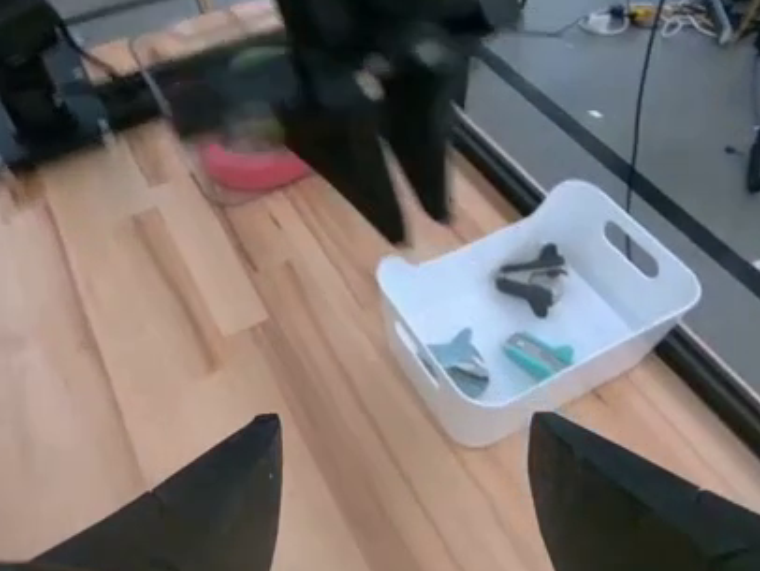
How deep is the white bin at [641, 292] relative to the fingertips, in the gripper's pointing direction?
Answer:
13.8 inches.
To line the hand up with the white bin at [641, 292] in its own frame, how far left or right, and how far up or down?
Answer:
8.2 inches right / 3.0 inches down.
